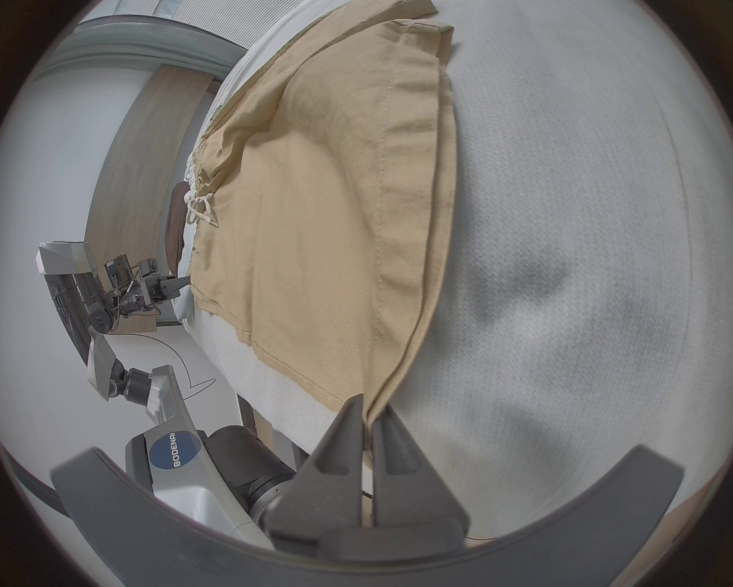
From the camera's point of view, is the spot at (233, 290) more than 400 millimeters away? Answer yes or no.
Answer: No.
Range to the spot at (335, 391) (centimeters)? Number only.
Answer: 11.3
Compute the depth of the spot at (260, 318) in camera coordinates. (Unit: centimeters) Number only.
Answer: 16.3
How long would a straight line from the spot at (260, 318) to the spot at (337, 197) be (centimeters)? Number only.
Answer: 12.2
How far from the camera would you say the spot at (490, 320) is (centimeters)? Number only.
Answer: 7.0
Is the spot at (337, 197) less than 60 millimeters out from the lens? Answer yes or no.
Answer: No.
